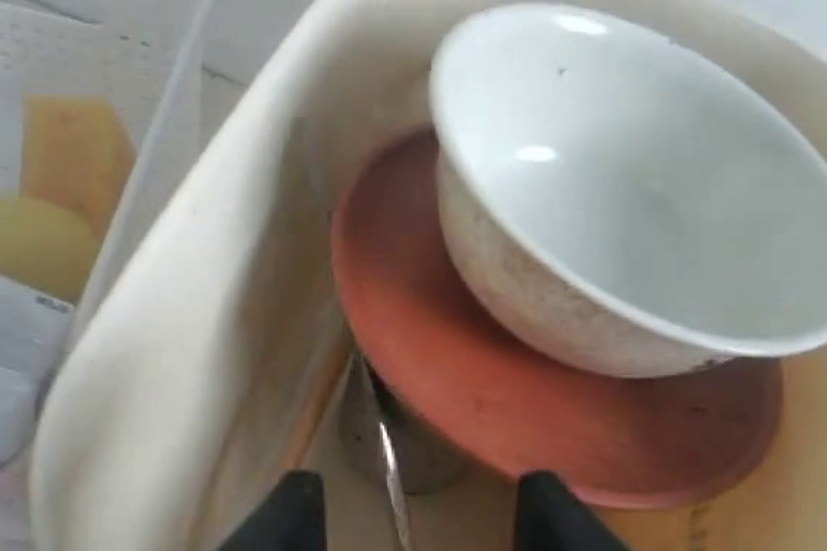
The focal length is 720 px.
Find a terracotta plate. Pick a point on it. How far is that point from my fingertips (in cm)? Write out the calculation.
Where the fingertips would meet: pixel (425, 526), depth ≈ 12.0 cm
Terracotta plate: pixel (537, 396), depth ≈ 18.3 cm
Forward = object depth − fingertip depth = 18.3 − 12.0 = 6.3 cm
Right of the fingertips ≈ 2.9 cm
Down from the fingertips ≈ -1.5 cm
Total distance = √(forward² + right² + down²) = √(6.3² + 2.9² + (-1.5)²) = 7.1 cm
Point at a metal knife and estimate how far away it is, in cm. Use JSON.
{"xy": [398, 544], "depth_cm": 27.2}
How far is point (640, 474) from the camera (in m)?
0.17
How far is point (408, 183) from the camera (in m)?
0.22
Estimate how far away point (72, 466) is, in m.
0.13
